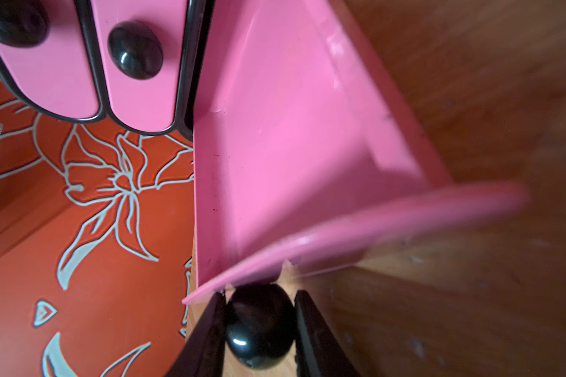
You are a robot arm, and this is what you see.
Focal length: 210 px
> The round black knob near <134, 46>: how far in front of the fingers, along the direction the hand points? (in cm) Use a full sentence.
The remaining forward travel before the fingers are even with the round black knob near <134, 46> is 7.7 cm.
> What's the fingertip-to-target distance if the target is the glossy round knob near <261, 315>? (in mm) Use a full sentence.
The separation between the fingertips and the glossy round knob near <261, 315> measures 14 mm.
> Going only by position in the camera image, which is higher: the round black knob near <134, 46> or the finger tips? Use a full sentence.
The round black knob near <134, 46> is higher in the camera image.
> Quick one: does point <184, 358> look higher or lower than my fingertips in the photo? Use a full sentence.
Point <184, 358> is lower in the photo.
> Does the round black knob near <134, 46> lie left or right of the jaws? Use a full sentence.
To reach the round black knob near <134, 46>, the hand has to go left.
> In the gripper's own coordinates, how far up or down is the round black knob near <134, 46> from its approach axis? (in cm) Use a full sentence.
For the arm to point straight at the round black knob near <134, 46>, its up/down shift in the gripper's frame is 9.9 cm up.
